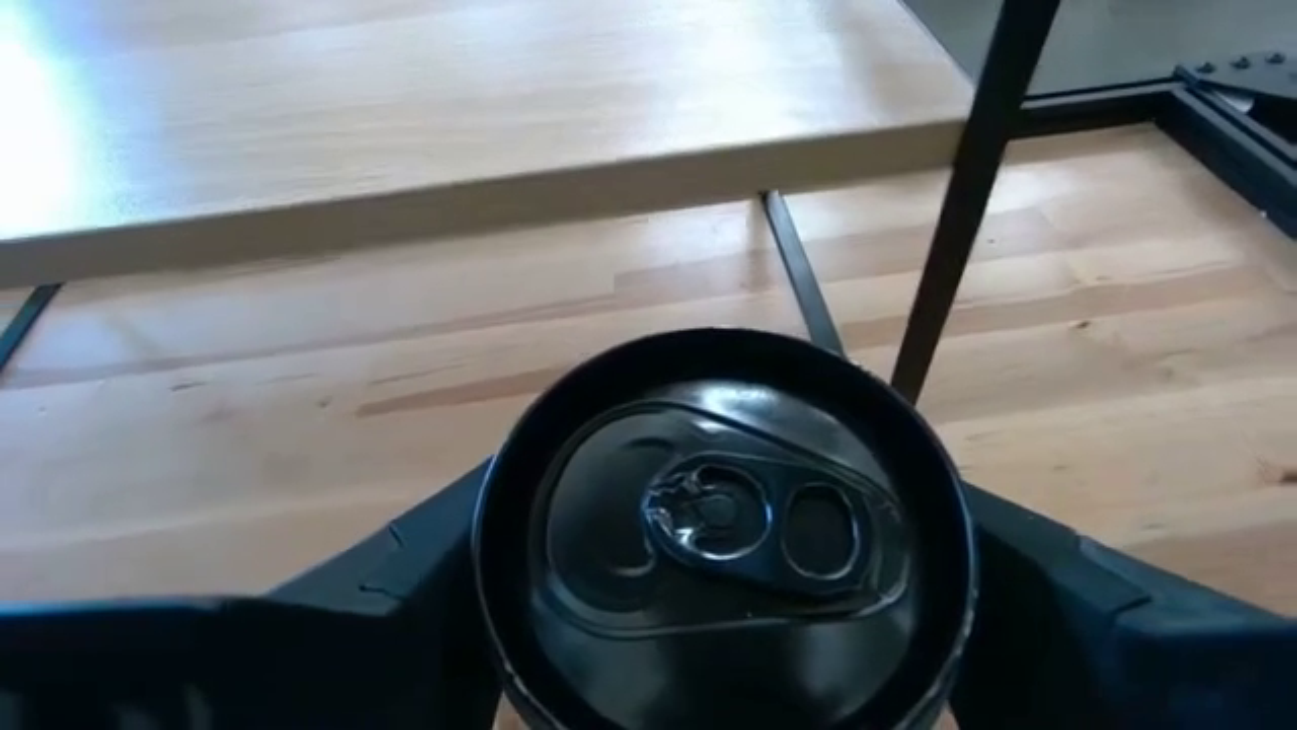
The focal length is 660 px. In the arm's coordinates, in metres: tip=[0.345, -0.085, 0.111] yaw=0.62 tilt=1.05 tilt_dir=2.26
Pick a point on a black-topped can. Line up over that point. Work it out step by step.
Black-topped can: at (722, 514)
Spot straight below the gripper: (724, 477)
Error right in the picture ≈ -0.001 m
Error up in the picture ≈ -0.018 m
Picture right, in the arm's axes = (cos(yaw), sin(yaw)) = (cos(0.62), sin(0.62)) = (0.814, 0.581)
Picture up, in the arm's axes = (-sin(yaw), cos(yaw)) = (-0.581, 0.814)
Move = error right × picture right + error up × picture up = -0.001 × (0.814, 0.581) + (-0.018) × (-0.581, 0.814) = (0.010, -0.015) m
Target = tip + move = (0.345, -0.085) + (0.010, -0.015) = (0.355, -0.100) m
Distance to move = √(0.010² + (-0.015)²) = 0.018 m
Lined up to begin with (within 0.02 m)? 0.018 < 0.02, so yes
